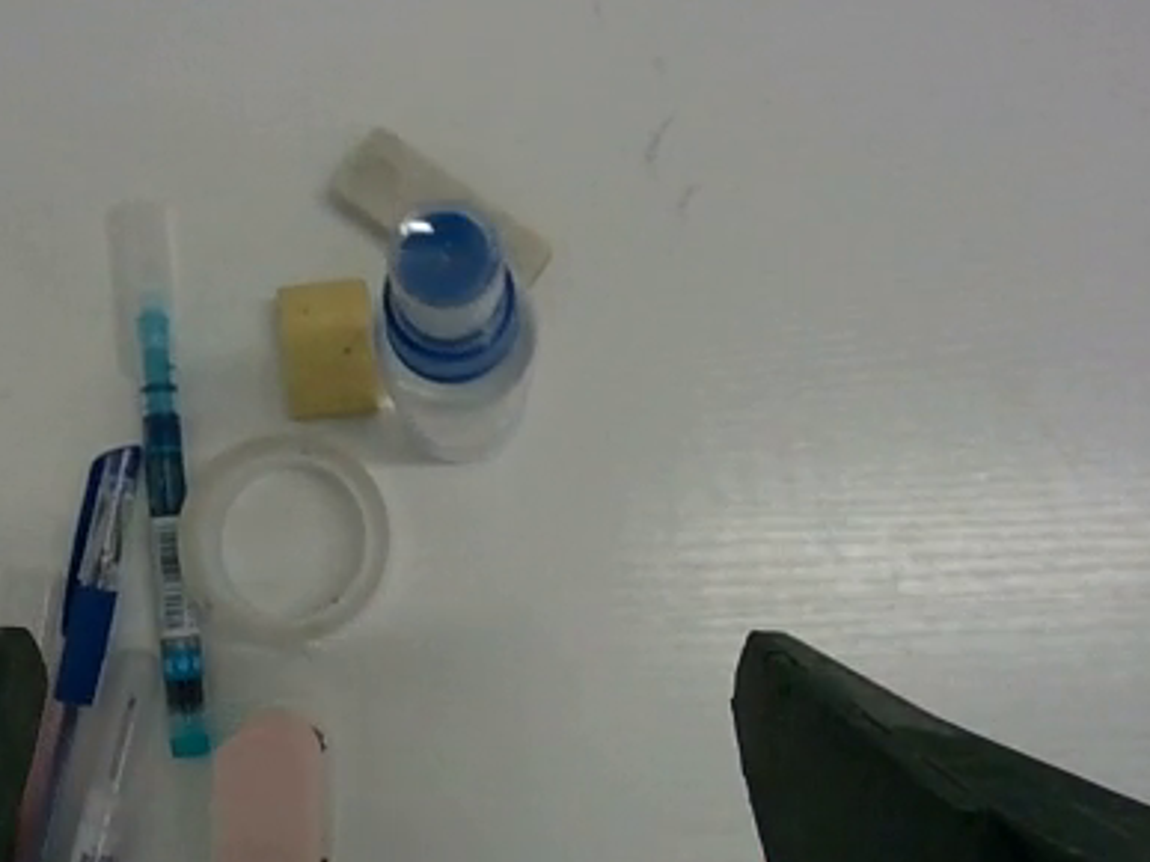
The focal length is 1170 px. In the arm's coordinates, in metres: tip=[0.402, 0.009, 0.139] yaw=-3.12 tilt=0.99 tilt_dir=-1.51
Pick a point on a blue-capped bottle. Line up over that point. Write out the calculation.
Blue-capped bottle: pixel (456, 307)
Spot straight below the gripper: (438, 645)
Offset right in the image ≈ 0.010 m
Offset up in the image ≈ 0.051 m
Image right, in the arm's axes = (cos(yaw), sin(yaw)) = (cos(-3.12), sin(-3.12)) = (-1.000, -0.022)
Image up, in the arm's axes = (-sin(yaw), cos(yaw)) = (0.022, -1.000)
Move = offset right * image right + offset up * image up = 0.010 * (-1.000, -0.022) + 0.051 * (0.022, -1.000) = (-0.009, -0.051) m
New position = tip + move = (0.402, 0.009) + (-0.009, -0.051) = (0.393, -0.042) m
Length of the move = sqrt((-0.009)^2 + (-0.051)^2) = 0.052 m
Lined up before moving (within 0.02 m)? 0.052 >= 0.02, so no
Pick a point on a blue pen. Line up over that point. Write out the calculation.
Blue pen: pixel (138, 227)
Spot straight below the gripper: (438, 645)
Offset right in the image ≈ -0.076 m
Offset up in the image ≈ 0.108 m
Image right, in the arm's axes = (cos(yaw), sin(yaw)) = (cos(-3.12), sin(-3.12)) = (-1.000, -0.022)
Image up, in the arm's axes = (-sin(yaw), cos(yaw)) = (0.022, -1.000)
Move = offset right * image right + offset up * image up = -0.076 * (-1.000, -0.022) + 0.108 * (0.022, -1.000) = (0.078, -0.106) m
New position = tip + move = (0.402, 0.009) + (0.078, -0.106) = (0.480, -0.097) m
Length of the move = sqrt(0.078^2 + (-0.106)^2) = 0.132 m
Lined up before moving (within 0.02 m)? 0.132 >= 0.02, so no
